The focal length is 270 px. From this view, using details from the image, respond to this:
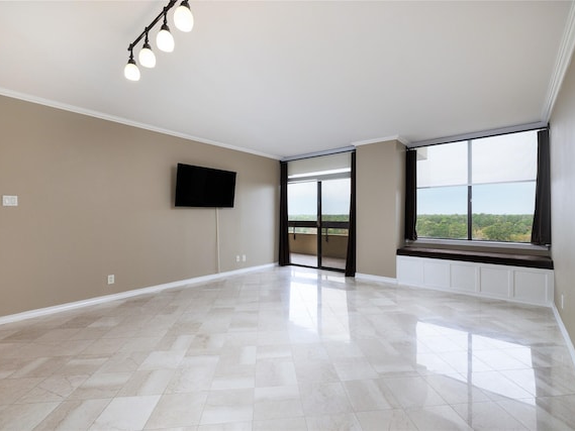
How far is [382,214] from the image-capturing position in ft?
16.7

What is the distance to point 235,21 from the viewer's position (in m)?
2.07

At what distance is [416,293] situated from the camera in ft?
14.3

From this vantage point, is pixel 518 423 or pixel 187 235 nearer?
pixel 518 423

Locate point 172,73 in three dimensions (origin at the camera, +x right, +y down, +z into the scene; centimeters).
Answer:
(-120, -150, 283)

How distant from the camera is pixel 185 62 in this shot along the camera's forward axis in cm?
262

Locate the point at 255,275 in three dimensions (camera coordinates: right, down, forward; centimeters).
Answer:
(-68, 128, 573)

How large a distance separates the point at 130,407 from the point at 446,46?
3748 millimetres

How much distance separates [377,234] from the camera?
16.9 ft

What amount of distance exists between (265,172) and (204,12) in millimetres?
4552

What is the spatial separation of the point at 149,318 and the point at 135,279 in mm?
1231

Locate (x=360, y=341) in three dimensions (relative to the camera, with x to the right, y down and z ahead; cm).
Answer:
(75, 130, 270)

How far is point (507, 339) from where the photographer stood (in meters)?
2.69

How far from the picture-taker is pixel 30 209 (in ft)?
11.4

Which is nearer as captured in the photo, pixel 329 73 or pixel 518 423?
pixel 518 423

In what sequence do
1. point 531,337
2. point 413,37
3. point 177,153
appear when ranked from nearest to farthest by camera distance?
1. point 413,37
2. point 531,337
3. point 177,153

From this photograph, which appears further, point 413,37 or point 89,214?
point 89,214

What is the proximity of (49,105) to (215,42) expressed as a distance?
9.31 ft

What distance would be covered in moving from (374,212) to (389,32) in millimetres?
3496

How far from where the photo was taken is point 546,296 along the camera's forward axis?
143 inches

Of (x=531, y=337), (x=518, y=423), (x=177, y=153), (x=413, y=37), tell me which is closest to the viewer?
(x=518, y=423)

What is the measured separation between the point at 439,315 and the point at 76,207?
16.9 feet

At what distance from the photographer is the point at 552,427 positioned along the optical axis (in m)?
1.56
